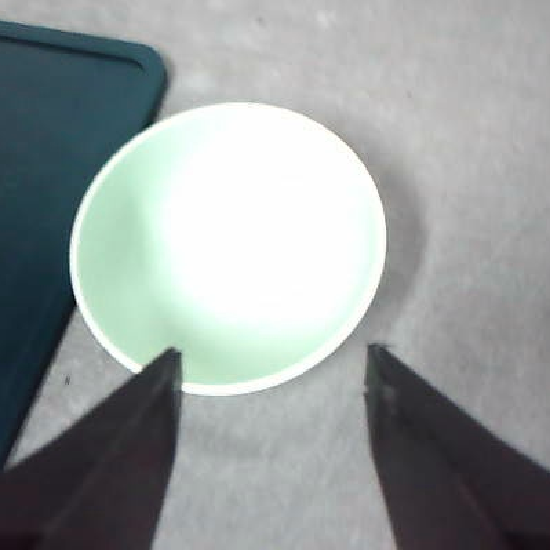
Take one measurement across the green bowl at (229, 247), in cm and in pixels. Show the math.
Real size ≈ 13.6 cm
Edges: (87, 191), (370, 303)
Size in the image = √((370 - 87)² + (303 - 191)²) = 304 px
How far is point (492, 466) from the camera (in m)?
0.080
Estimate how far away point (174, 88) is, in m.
0.372
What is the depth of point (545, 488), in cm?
7.5
